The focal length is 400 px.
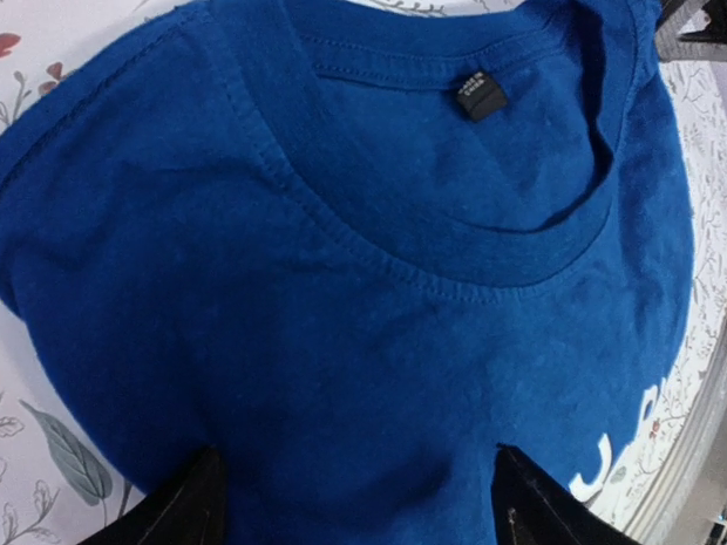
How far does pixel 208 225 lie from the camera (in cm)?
9.2

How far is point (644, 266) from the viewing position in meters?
0.17

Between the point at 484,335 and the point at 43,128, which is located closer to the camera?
the point at 43,128

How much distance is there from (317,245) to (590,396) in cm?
13.0

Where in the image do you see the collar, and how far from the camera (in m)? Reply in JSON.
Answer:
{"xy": [454, 242], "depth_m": 0.119}

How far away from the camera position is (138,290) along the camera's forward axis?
0.08 meters

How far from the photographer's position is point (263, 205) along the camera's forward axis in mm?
98

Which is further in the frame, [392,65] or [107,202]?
[392,65]

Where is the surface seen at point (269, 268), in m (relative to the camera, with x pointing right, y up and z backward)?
(-0.023, 0.001, -0.098)

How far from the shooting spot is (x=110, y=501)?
0.08 m

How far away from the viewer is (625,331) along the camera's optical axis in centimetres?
16.0

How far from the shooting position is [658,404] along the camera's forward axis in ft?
0.73

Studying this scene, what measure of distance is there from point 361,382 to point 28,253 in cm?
9.2

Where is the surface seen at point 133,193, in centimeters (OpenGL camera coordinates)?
(-5.6, 1.9, -8.4)

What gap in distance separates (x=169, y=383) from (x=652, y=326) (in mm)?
214

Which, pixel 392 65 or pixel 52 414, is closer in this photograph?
pixel 52 414

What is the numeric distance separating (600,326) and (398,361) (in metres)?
0.10

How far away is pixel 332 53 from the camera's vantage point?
107 millimetres
